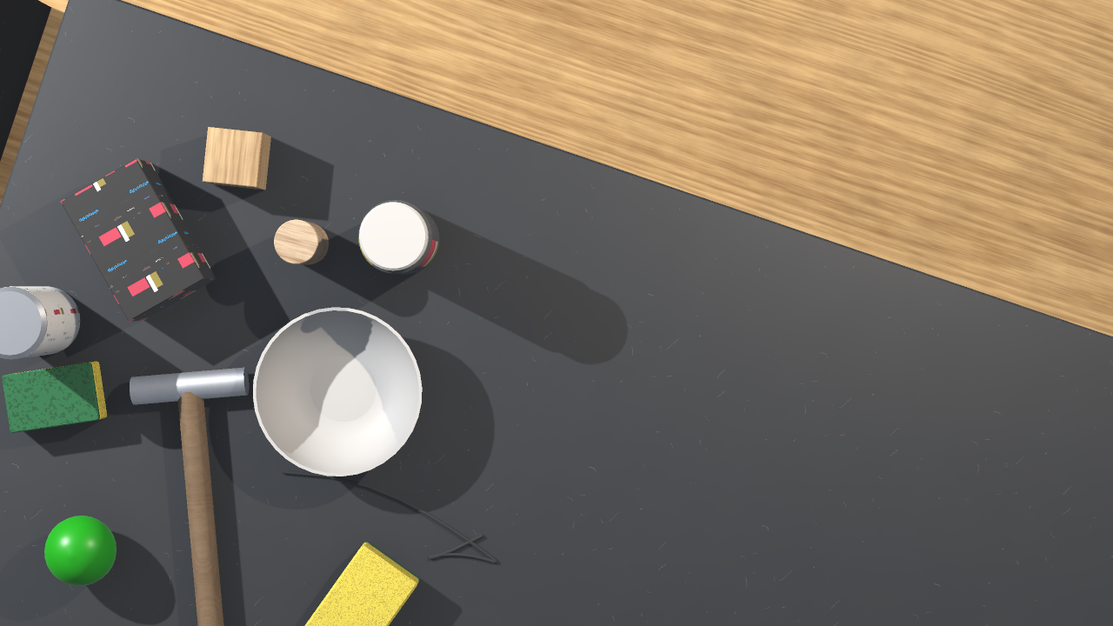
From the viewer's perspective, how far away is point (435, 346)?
1.763 meters

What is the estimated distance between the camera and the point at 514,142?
5.774 feet

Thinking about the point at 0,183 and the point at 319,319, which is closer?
the point at 319,319

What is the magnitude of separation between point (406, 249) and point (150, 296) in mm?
258

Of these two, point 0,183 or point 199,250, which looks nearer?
point 199,250

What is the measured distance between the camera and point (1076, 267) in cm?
247.8

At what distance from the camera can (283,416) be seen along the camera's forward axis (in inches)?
68.72

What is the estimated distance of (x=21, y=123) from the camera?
2.478 metres

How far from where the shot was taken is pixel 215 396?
68.73 inches

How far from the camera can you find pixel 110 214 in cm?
169.9

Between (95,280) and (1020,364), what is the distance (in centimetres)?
90.3

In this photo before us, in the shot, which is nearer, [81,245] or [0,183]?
[81,245]

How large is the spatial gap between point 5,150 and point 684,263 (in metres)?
1.147

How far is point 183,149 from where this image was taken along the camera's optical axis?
5.777ft

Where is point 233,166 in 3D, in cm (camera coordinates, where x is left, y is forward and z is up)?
(30.4, 170.9, 13.8)

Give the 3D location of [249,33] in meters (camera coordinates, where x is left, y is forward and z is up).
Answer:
(0.420, 2.475, 0.382)

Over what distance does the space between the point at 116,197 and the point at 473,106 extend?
2.793 feet
